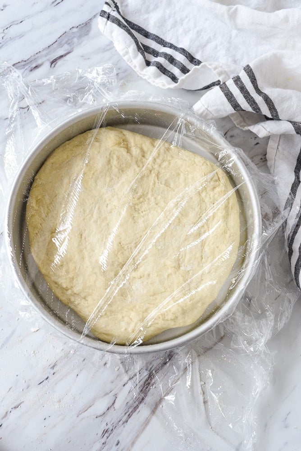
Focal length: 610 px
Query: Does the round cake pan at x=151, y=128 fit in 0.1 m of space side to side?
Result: no
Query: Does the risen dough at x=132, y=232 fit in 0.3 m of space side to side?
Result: yes
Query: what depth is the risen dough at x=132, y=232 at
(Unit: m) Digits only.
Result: 0.559
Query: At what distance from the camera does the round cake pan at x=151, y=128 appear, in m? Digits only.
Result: 0.590
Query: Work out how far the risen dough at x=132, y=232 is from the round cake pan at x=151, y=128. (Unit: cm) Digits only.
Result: 10.6
